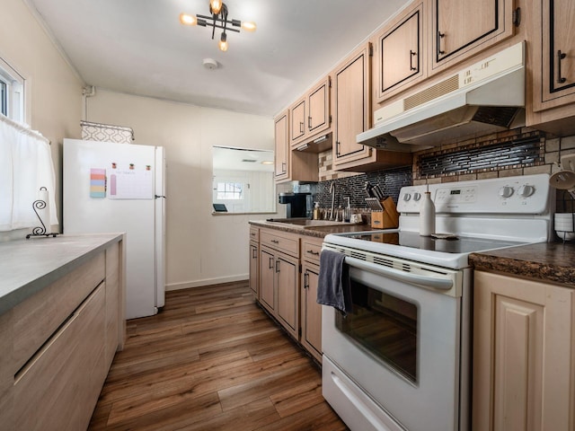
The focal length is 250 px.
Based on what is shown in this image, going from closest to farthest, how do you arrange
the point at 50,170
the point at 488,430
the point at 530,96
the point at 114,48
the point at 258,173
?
the point at 488,430 < the point at 530,96 < the point at 50,170 < the point at 114,48 < the point at 258,173

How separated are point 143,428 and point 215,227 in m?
2.45

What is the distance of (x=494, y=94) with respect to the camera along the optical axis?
102cm

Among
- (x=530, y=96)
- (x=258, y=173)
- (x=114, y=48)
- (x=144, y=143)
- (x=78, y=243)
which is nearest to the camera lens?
(x=530, y=96)

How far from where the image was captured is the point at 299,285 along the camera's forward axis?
1.80 meters

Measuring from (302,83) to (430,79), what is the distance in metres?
1.72

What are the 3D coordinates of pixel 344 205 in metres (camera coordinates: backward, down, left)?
(-2.39, -0.10, -0.54)

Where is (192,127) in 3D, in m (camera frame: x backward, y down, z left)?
(-3.33, -1.15, 1.24)

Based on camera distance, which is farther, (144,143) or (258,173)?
(258,173)

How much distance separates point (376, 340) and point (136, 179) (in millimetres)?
2441

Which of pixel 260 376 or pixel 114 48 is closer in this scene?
pixel 260 376

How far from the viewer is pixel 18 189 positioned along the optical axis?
156 centimetres

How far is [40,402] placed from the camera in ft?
2.34

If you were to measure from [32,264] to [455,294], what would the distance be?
1372 millimetres

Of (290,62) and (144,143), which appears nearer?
(290,62)

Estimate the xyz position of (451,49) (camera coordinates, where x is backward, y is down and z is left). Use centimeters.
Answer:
(-126, -82, -82)

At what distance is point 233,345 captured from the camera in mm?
1960

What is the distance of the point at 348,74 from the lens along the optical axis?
192 centimetres

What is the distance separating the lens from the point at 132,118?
3.03 m

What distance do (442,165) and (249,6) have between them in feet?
5.45

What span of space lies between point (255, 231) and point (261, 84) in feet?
5.35

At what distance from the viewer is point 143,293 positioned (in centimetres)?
247

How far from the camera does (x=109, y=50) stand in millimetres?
2236
